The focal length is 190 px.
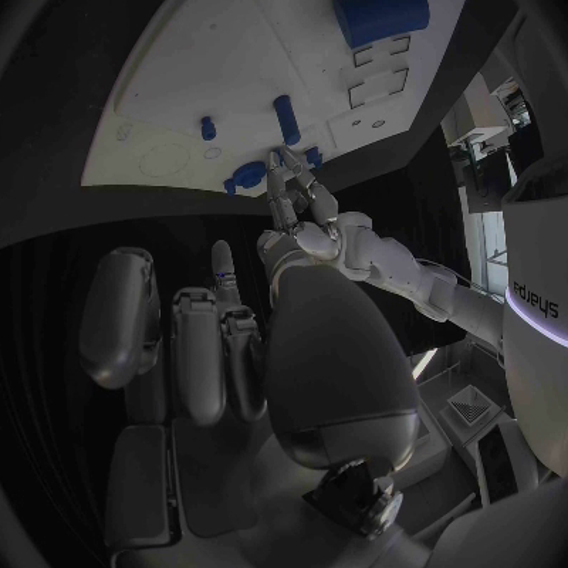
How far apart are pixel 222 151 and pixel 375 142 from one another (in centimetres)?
33.3

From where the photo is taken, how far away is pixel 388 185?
1092mm

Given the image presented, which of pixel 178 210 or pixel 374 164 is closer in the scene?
pixel 178 210

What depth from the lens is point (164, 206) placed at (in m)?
0.302

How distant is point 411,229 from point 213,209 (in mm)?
1270

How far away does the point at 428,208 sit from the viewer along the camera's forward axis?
1.112 metres

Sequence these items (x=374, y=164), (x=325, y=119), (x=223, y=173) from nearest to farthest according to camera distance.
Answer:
(x=325, y=119), (x=223, y=173), (x=374, y=164)

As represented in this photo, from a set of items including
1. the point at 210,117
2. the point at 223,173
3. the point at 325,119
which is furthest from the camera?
the point at 223,173

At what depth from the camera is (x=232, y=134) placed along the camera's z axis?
0.593 ft

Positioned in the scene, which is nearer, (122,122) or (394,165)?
(122,122)

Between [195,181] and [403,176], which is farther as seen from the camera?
[403,176]

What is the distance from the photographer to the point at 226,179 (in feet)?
1.011

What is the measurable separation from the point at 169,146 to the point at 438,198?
5.281 ft

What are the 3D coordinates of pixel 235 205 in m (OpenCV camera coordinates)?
(-0.131, -0.172, 0.490)

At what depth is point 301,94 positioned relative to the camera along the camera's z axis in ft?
0.499

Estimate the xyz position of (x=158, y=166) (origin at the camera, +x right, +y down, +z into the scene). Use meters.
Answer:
(-0.153, -0.116, 0.186)

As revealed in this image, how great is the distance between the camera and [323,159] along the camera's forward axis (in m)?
0.365

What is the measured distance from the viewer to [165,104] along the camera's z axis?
0.331ft

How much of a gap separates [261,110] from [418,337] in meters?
1.529

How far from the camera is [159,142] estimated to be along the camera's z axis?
151 mm

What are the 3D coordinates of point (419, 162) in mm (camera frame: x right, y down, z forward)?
(1001, -700, 1094)

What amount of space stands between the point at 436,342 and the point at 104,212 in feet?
5.862

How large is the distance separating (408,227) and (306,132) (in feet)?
4.013
